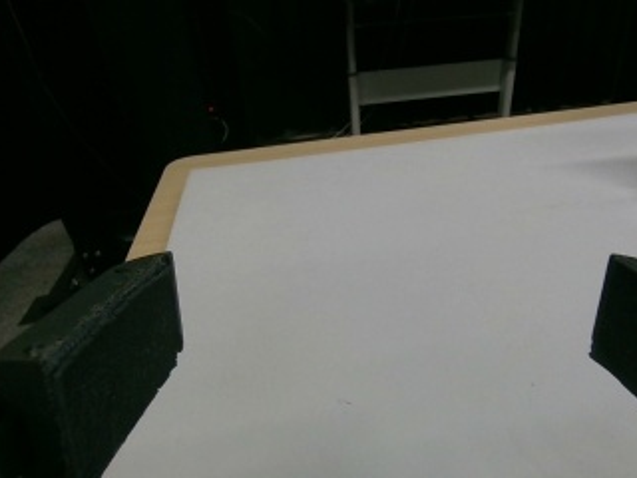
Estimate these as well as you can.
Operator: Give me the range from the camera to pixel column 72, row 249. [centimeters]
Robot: 143.4 cm.
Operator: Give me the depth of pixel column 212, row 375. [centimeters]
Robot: 21.0 cm.
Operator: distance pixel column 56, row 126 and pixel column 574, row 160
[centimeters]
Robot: 125.9 cm.
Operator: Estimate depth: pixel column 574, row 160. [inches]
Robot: 13.9 in.
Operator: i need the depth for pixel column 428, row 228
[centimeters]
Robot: 29.3 cm.
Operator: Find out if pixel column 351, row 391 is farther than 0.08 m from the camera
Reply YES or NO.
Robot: YES.
